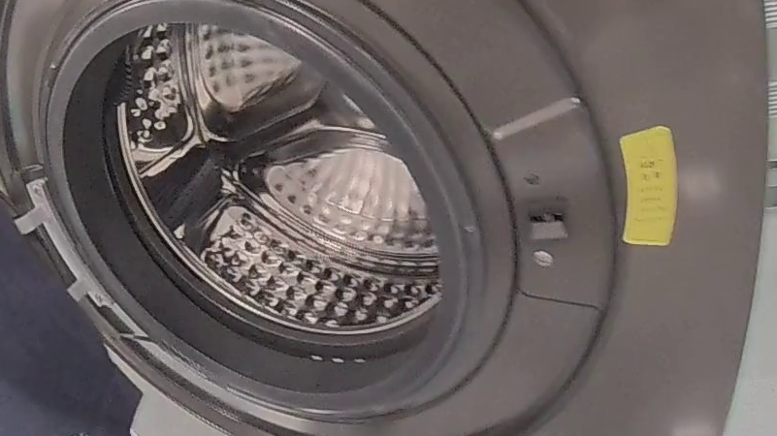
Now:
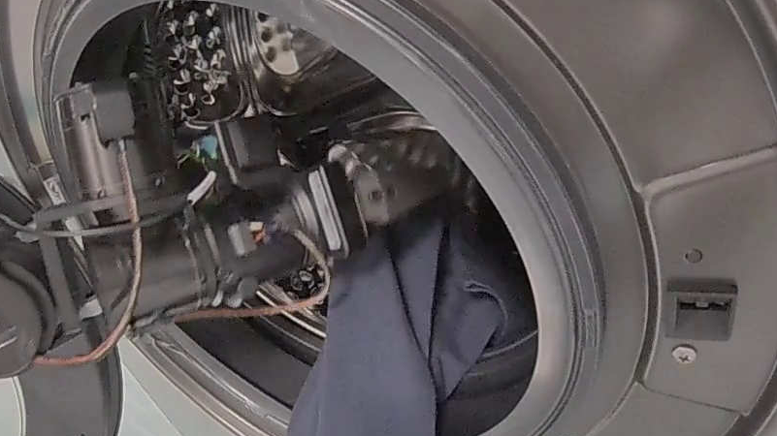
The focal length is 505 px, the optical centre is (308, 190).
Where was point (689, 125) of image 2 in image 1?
[511, 90]
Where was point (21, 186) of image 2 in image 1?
[3, 187]
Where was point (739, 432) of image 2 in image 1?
[601, 324]
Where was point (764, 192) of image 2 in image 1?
[566, 128]
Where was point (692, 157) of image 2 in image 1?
[517, 111]
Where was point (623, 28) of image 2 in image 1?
[463, 33]
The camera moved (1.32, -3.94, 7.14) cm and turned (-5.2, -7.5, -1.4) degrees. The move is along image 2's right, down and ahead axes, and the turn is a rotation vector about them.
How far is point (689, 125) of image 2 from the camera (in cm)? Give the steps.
Match in image 1: (511, 90)
Lens distortion: too large to triangulate
Depth ≈ 10.8 cm
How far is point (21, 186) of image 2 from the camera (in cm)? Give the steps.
Match in image 1: (3, 187)
Lens distortion: too large to triangulate
Depth ≈ 36.6 cm
